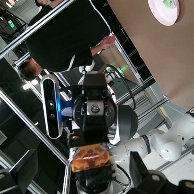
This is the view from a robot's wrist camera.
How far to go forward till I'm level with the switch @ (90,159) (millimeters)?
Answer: Roughly 31 millimeters.
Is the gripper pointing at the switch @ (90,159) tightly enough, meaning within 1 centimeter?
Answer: no
